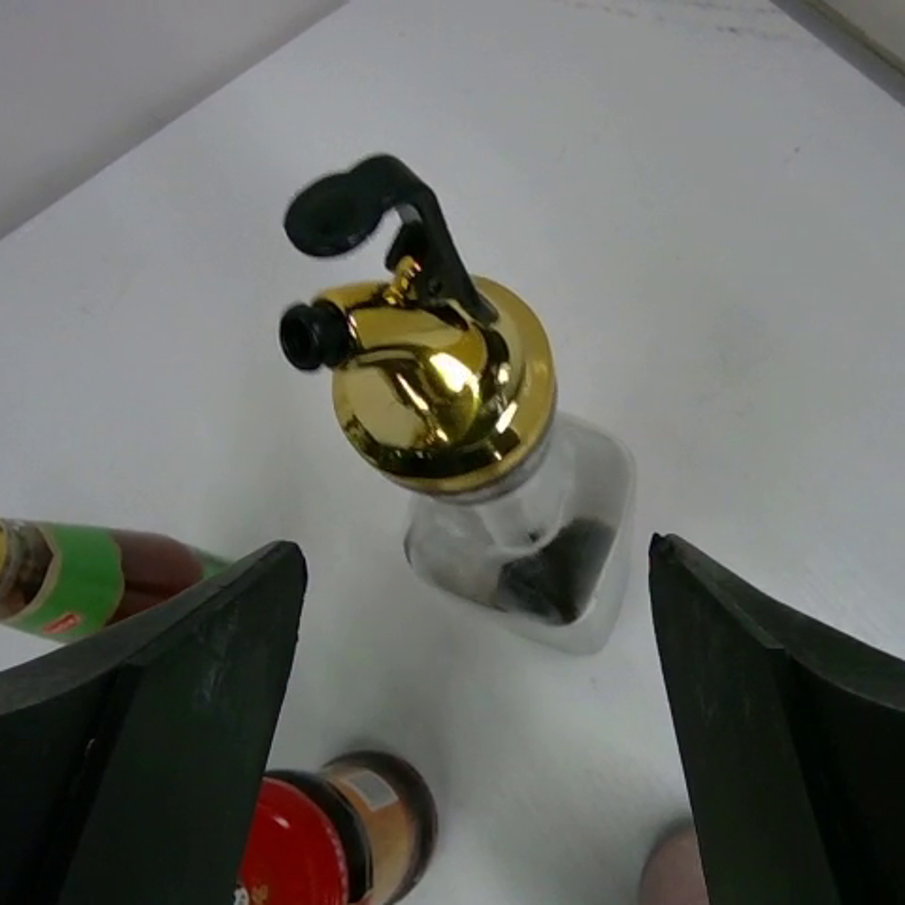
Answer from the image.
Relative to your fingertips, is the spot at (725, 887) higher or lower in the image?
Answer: Lower.
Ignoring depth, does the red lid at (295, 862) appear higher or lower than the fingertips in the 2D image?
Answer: Lower.
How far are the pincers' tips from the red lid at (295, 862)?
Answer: 13.6 cm.
